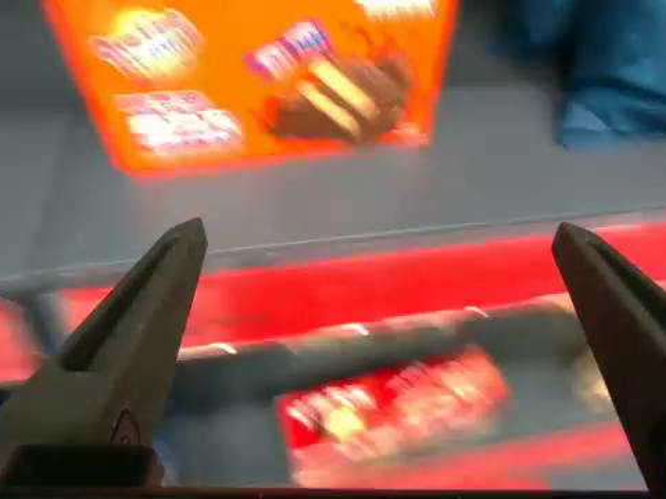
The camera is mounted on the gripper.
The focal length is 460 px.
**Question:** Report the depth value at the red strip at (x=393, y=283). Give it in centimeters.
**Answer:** 25 cm

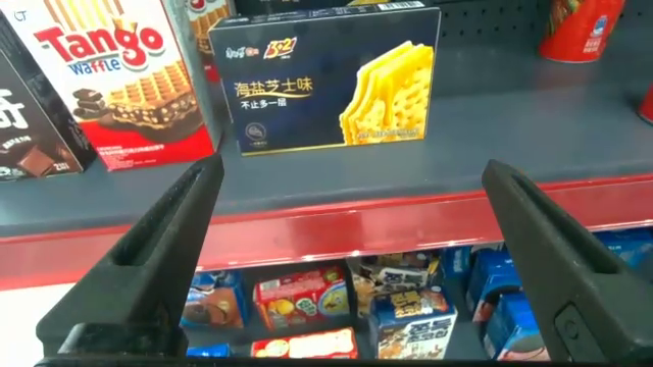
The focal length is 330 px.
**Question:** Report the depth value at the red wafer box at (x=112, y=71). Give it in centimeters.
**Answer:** 22 cm

